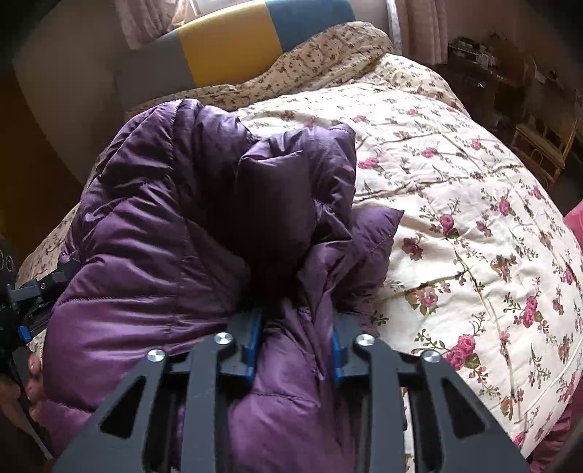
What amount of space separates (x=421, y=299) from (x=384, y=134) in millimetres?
214

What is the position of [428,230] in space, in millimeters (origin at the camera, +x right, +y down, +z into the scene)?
(117, -11, 163)

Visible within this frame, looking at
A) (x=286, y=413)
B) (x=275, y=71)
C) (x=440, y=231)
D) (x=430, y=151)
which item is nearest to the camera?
(x=286, y=413)

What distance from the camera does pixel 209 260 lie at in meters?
0.111

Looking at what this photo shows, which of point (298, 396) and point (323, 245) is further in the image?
point (323, 245)

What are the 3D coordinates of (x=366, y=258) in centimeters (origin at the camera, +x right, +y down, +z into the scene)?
(4.0, 0.8, 11.4)

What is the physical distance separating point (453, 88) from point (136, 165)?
4.725ft

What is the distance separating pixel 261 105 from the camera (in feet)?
1.742

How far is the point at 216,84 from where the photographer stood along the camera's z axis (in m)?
0.684

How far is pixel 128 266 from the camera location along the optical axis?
0.095 m

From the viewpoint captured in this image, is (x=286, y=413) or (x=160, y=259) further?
(x=160, y=259)

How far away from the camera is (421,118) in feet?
0.845

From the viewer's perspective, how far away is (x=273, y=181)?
0.094 m

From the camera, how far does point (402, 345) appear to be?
0.122 metres

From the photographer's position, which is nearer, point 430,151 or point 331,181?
point 331,181

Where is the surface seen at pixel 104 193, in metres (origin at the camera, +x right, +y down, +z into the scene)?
(-0.121, -0.033, 0.106)

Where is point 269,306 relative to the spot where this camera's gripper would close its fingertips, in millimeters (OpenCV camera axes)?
(-11, -7, -28)

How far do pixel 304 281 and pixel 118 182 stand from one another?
0.127 metres

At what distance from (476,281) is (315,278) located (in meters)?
0.137

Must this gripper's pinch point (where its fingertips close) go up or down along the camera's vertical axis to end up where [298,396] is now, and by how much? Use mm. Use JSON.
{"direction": "down", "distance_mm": 18}

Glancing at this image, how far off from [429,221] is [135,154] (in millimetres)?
229

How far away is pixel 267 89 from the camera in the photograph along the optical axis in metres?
0.682

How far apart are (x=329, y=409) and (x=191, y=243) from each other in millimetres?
102

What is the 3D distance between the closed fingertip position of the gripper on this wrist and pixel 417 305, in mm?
88

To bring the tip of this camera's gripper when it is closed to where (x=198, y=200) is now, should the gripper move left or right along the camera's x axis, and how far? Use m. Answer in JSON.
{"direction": "left", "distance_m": 0.052}

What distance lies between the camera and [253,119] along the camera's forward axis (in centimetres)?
33.2

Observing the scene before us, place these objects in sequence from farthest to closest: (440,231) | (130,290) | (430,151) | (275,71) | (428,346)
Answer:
(275,71) → (430,151) → (440,231) → (428,346) → (130,290)
